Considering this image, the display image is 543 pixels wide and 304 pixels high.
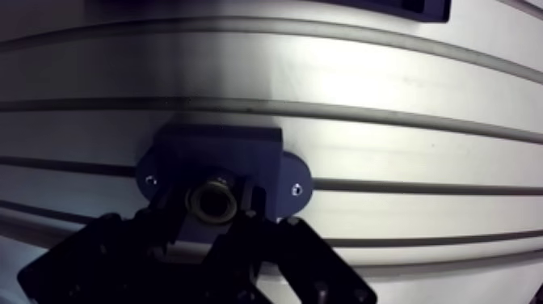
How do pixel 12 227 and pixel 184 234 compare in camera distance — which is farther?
pixel 12 227

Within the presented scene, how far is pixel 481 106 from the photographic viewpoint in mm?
179

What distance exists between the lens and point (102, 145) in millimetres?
198

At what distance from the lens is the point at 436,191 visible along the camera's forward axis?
0.689 ft

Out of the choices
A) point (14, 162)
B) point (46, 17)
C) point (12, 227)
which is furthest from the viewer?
point (12, 227)

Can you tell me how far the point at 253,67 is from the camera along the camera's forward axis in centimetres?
17.6

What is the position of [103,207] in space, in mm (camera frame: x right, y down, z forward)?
(-131, 37, 219)

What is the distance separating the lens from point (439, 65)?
171mm

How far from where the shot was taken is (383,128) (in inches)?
7.46

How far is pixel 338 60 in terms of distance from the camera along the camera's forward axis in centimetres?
17.3

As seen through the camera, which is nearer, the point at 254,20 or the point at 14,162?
the point at 254,20

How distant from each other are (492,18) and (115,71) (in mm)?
257

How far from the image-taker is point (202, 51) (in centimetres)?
17.3

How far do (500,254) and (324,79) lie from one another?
0.25 meters

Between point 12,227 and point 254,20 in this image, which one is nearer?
point 254,20

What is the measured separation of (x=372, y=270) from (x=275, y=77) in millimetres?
171

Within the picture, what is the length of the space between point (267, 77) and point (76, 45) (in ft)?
0.44

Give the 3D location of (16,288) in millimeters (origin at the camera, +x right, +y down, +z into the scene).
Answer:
(-308, 156, 261)

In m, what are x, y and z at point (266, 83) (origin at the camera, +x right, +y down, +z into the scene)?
(-0.001, -0.045, 0.180)

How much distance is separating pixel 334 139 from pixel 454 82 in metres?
0.09

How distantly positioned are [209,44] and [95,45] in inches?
3.12

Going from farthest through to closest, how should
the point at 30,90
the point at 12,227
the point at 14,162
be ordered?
the point at 12,227 > the point at 14,162 > the point at 30,90

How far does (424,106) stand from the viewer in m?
0.18
